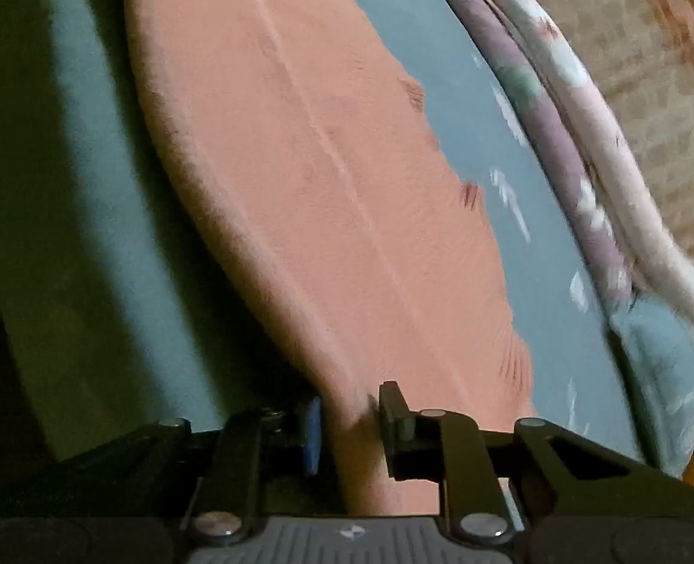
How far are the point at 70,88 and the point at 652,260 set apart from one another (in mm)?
1103

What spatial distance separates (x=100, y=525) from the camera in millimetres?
51

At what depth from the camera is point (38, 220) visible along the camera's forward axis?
0.132 meters

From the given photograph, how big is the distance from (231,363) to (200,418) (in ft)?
0.090

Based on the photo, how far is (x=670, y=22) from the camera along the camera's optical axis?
1.676 meters

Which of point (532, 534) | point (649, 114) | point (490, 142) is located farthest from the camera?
point (649, 114)

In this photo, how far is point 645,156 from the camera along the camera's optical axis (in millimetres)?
1991

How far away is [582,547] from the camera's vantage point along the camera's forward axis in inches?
1.88

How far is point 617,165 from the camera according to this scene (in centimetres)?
88.9

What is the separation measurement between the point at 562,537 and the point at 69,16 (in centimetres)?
25.9

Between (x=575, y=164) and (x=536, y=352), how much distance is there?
64.5 centimetres

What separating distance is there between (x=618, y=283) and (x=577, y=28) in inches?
74.57

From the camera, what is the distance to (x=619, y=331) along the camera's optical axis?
0.825 meters

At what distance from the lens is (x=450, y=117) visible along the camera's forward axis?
575 millimetres

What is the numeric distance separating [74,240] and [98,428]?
67mm

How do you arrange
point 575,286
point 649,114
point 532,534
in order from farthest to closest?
point 649,114 > point 575,286 > point 532,534

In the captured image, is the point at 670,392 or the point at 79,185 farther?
the point at 670,392

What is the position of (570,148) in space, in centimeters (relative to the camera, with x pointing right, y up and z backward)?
(52.4, 31.6, -94.0)

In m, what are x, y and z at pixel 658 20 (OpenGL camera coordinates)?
(1.691, 1.440, -1.715)

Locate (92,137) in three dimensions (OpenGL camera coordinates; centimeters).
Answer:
(-10.5, 6.0, -15.9)

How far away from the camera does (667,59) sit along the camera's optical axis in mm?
1763

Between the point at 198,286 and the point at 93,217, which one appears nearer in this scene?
the point at 93,217

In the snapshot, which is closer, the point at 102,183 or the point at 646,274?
the point at 102,183
